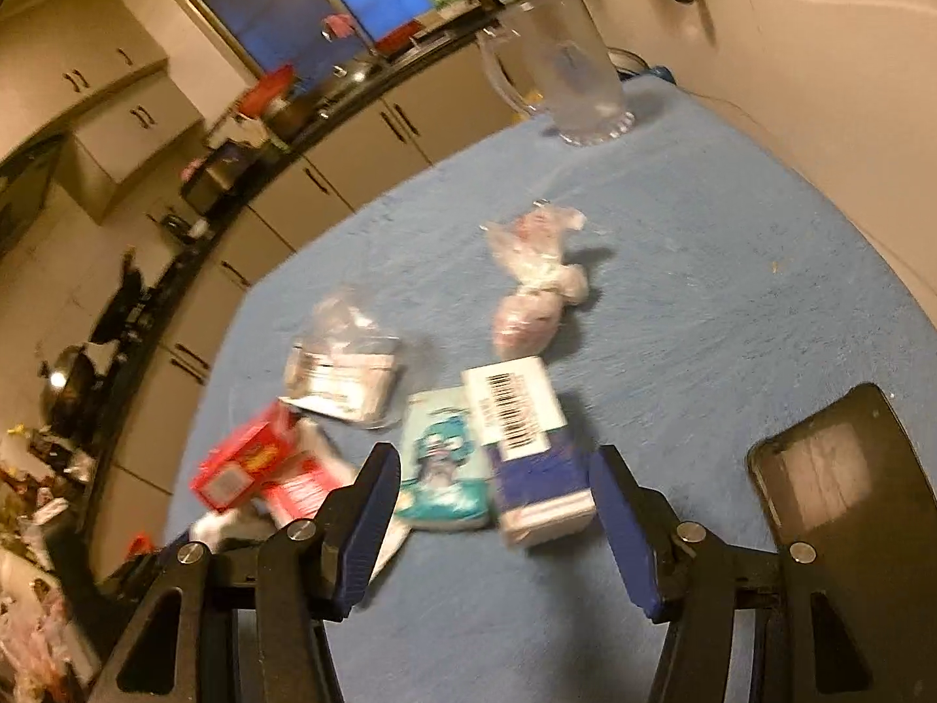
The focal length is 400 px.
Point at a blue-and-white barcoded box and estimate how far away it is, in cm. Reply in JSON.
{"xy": [542, 499], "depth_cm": 14.4}
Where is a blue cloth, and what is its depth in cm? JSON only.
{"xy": [738, 307], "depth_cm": 18.6}
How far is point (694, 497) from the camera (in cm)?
14.7
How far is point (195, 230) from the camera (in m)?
1.379
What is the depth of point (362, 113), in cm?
117.1
